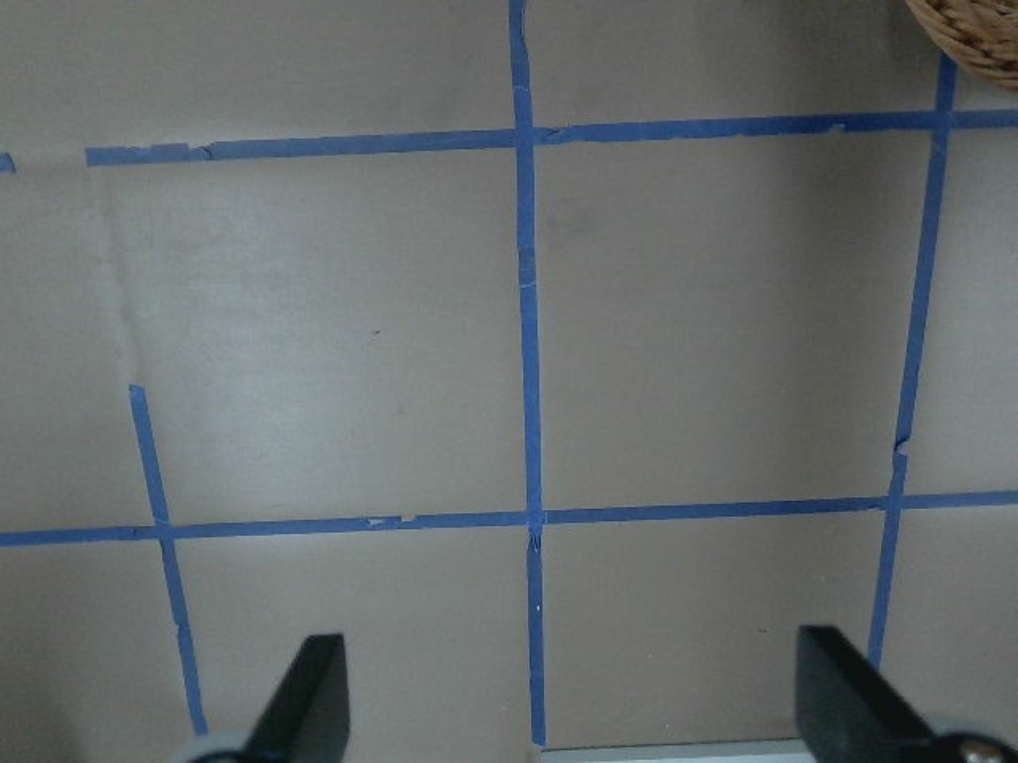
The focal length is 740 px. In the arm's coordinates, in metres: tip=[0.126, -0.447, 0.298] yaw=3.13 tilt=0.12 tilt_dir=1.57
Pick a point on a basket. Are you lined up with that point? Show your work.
Basket: pixel (974, 30)
Going straight down, the gripper lands at: (530, 363)
Offset right in the image ≈ 0.204 m
Offset up in the image ≈ 0.167 m
Image right, in the arm's axes = (cos(yaw), sin(yaw)) = (cos(3.13), sin(3.13)) = (-1.000, 0.012)
Image up, in the arm's axes = (-sin(yaw), cos(yaw)) = (-0.012, -1.000)
Move = offset right · image right + offset up · image up = 0.204 · (-1.000, 0.012) + 0.167 · (-0.012, -1.000) = (-0.206, -0.165) m
Goal = tip + move = (0.126, -0.447) + (-0.206, -0.165) = (-0.080, -0.612) m
Length of the move = √((-0.206)² + (-0.165)²) = 0.264 m
Lined up (within 0.02 m)? 0.264 ≥ 0.02, so no
